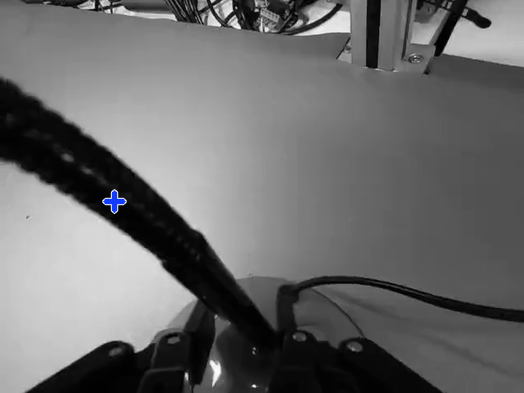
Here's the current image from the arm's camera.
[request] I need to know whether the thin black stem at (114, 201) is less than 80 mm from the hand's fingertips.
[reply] No.
